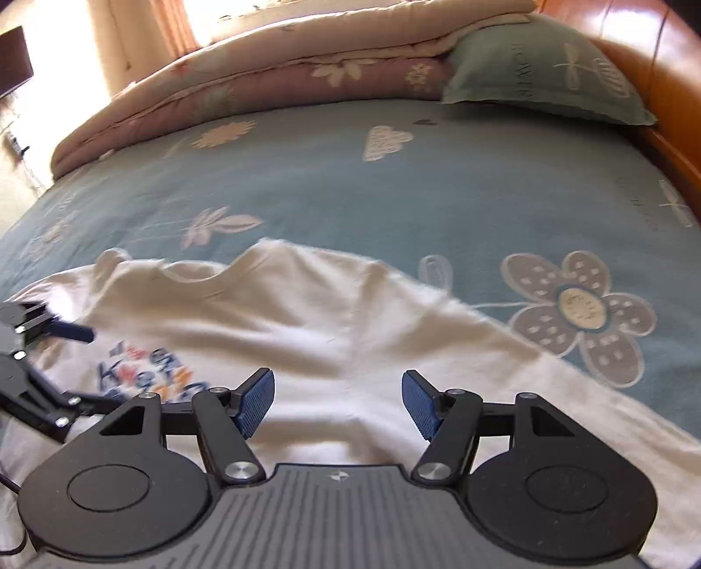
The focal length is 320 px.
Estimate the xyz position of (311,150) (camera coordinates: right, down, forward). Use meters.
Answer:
(-0.041, -0.224, 0.451)

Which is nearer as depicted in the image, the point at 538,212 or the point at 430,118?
the point at 538,212

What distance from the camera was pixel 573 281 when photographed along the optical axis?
23.0cm

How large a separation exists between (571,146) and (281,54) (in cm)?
65.3

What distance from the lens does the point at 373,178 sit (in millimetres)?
369

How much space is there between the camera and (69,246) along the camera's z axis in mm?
457

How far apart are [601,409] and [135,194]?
0.720 m

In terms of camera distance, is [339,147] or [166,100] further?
[166,100]

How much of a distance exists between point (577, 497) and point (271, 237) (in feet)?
1.076

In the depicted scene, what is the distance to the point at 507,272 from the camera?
0.824 feet

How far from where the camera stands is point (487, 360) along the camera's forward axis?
8.07 inches

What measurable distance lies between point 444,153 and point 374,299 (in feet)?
0.865

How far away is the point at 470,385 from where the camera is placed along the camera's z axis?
0.195 m

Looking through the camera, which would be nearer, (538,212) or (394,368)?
(394,368)

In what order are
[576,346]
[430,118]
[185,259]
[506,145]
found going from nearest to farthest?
[576,346]
[185,259]
[506,145]
[430,118]

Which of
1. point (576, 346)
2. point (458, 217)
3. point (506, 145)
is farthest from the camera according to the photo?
point (506, 145)

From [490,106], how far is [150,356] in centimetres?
65.0

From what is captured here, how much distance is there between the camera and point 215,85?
0.676 metres

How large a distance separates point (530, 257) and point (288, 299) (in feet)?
0.711

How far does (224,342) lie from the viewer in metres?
0.249

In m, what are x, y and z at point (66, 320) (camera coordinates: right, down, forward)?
(-0.359, 0.026, 0.319)

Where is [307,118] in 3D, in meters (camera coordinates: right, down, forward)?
(-0.060, -0.352, 0.561)

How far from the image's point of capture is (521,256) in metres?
0.259
